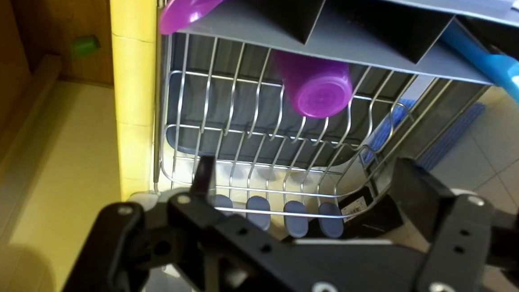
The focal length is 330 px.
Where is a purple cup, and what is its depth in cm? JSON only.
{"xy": [317, 86], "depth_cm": 29.2}
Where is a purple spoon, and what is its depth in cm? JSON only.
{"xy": [195, 2], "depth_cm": 21.8}
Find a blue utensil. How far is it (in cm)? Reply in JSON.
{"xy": [507, 74], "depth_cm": 26.5}
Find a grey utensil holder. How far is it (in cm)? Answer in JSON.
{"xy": [255, 27], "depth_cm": 24.7}
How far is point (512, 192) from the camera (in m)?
0.468
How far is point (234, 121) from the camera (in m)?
0.449
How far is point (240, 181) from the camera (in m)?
0.526
